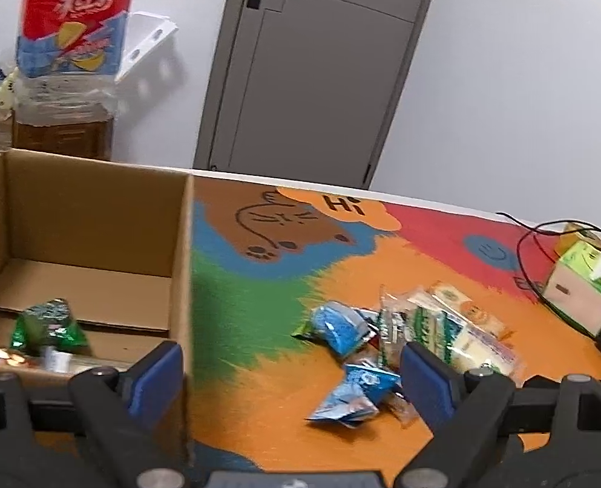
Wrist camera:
### Checking: how far is the spot at [484, 99] from my camera right now (centimetres)? Leave out the unit.
143.2

### What distance is the spot at [565, 242] from the camera at (centimetres)? Leave out the unit.
63.5

### I need to know which is nearer the camera, the spot at [164, 291] or the spot at [233, 79].
spot at [164, 291]

### Work out how far the spot at [361, 294] is from the camera's viewpoint. [centimetres] Leave out the unit.
42.1

### Depth of the spot at [108, 343] from the viewer (centimetres)? Leave out the unit.
28.0

### Estimate the camera's range to the spot at [32, 217]. [centimetres] Leave out the unit.
30.7

